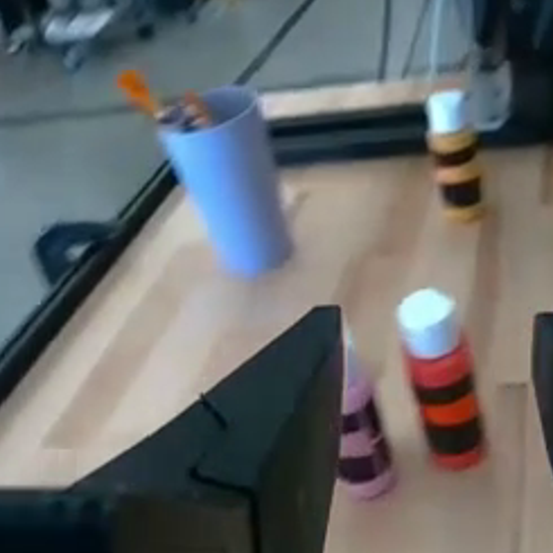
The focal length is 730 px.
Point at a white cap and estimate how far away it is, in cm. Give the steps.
Location: (427, 308)
Endpoints: (422, 290), (434, 356)
Apparent size = sqrt((434 - 422)^2 + (356 - 290)^2) = 67 px
Actual size: about 3.2 cm
Distance from the camera = focal length * actual size / apparent size = 730 * 3.2 / 67 = 34.9 cm
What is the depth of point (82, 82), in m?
3.847
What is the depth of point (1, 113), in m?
3.702
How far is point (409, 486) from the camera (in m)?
0.381
